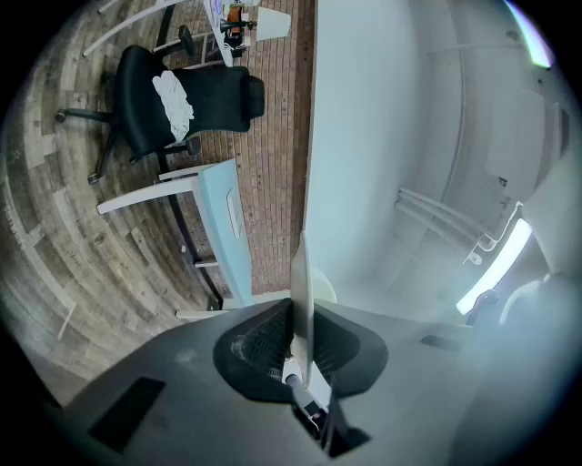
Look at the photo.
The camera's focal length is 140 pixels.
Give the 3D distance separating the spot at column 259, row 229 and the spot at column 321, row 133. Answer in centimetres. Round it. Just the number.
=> 118
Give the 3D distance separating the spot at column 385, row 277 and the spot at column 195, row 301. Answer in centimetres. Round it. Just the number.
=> 311
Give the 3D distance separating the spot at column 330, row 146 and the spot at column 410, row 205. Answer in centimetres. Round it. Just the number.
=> 136
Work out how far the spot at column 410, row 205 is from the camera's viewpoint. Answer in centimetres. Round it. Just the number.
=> 151
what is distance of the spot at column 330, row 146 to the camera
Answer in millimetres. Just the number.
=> 1111
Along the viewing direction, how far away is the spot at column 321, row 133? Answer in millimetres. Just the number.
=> 1033
